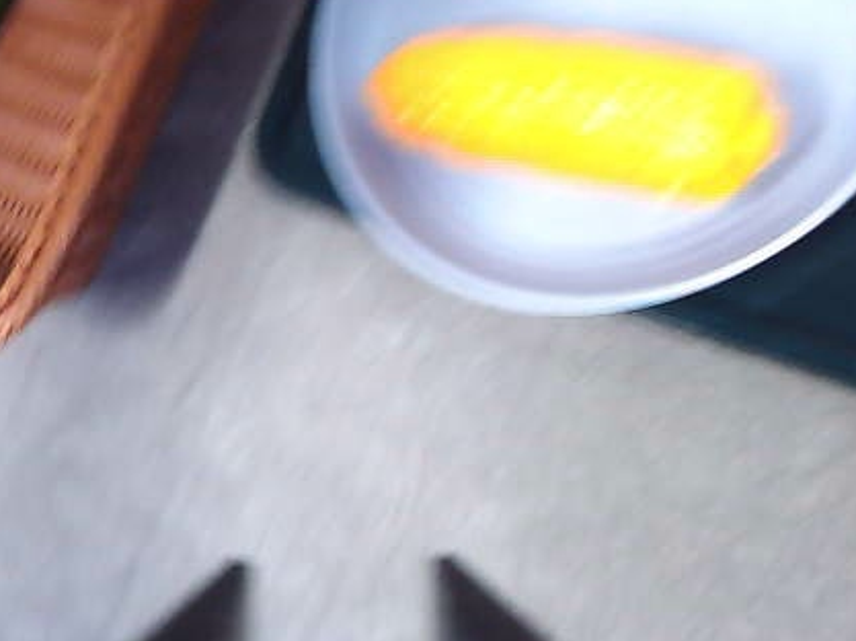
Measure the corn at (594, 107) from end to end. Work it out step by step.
Actual size ~ 13.1 cm
Endpoints: (378, 67), (781, 143)
Size in pixels = sqrt((781 - 378)**2 + (143 - 67)**2) = 410 px
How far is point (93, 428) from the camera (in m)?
0.397
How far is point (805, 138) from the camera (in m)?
0.287
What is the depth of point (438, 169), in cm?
34.2
